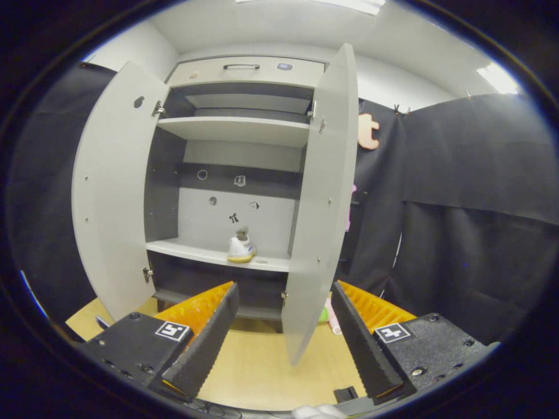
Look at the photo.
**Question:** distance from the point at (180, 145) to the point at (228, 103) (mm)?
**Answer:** approximately 275 millimeters

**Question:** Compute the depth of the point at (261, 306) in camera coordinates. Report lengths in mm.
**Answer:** approximately 561 millimeters

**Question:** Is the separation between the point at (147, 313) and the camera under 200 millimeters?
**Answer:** no

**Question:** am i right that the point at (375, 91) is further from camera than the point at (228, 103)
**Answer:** yes

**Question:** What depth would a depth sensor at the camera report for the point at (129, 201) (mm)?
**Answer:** approximately 391 millimeters

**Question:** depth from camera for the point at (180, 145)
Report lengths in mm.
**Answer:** approximately 651 millimeters

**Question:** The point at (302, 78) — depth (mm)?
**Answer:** approximately 420 millimeters

